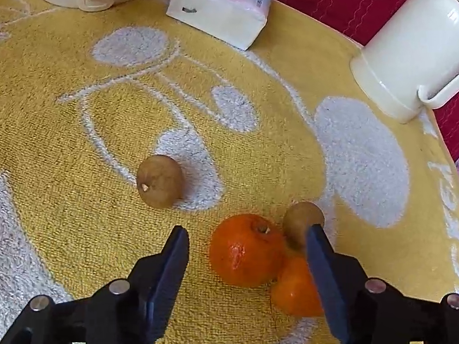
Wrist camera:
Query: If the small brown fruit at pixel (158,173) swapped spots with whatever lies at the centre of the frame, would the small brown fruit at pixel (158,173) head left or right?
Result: Right.
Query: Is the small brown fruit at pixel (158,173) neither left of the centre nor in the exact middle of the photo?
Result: No.
